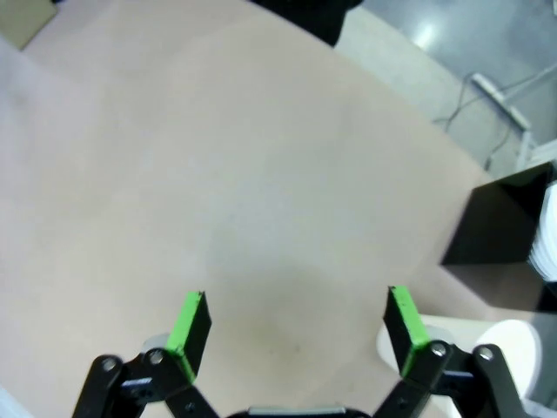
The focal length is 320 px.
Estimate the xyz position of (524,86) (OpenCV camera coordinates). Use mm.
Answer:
(1572, -828, 1464)

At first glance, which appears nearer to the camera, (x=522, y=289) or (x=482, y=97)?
(x=522, y=289)

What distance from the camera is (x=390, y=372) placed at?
1.015ft

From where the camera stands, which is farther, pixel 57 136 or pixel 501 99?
pixel 501 99

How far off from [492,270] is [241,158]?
10.74 inches

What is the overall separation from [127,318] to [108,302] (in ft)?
0.085

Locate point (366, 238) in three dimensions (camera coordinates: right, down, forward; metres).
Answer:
(0.092, 0.023, 0.324)

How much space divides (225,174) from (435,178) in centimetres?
24.0

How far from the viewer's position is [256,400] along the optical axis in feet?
0.953

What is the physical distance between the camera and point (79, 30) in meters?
0.310

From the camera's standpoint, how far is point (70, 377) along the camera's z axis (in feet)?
0.873

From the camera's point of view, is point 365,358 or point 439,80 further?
point 439,80

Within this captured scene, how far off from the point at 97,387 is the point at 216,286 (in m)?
0.224

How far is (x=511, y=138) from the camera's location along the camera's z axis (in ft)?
4.524

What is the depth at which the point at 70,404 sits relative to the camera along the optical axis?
0.261 metres

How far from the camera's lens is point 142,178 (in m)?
0.302

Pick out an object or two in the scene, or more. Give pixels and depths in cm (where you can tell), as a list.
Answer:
- cup (513, 348)
- black box (505, 226): 25.1 cm

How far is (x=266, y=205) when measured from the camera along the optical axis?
31.5 centimetres
